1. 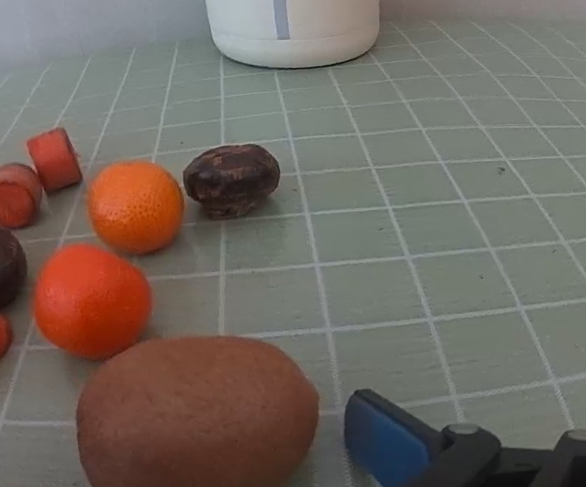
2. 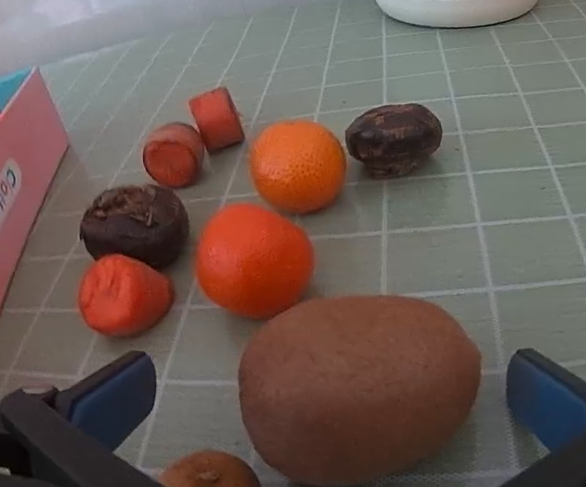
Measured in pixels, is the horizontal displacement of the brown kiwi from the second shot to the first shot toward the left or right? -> left
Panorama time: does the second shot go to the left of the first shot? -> yes
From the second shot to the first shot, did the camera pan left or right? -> right
